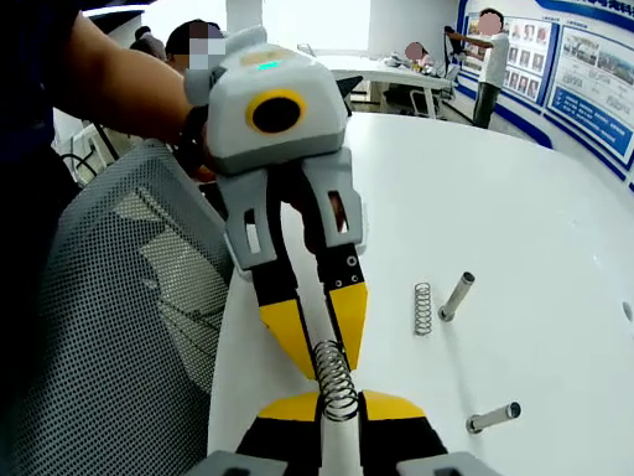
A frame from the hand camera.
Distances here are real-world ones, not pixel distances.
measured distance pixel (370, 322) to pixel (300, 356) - 4.4 inches
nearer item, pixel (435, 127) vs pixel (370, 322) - Pixel (370, 322)
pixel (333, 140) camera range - 5.6 inches
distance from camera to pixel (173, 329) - 8.0 inches
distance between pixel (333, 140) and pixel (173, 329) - 8.0 inches
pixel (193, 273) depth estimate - 9.9 inches
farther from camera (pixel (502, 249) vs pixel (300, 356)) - Pixel (502, 249)
